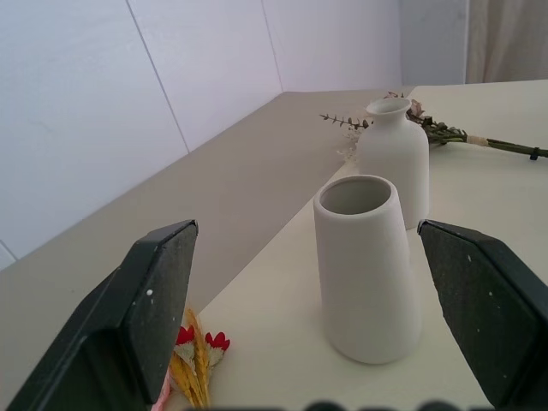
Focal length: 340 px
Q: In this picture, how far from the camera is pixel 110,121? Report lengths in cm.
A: 65.3 cm.
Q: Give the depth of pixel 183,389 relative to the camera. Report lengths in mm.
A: 270 mm.
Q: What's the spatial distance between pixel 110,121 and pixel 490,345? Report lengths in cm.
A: 71.5 cm.
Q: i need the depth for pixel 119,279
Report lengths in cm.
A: 6.7 cm.
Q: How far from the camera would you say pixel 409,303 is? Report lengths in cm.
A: 25.1 cm.
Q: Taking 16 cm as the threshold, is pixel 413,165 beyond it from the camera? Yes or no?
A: Yes.
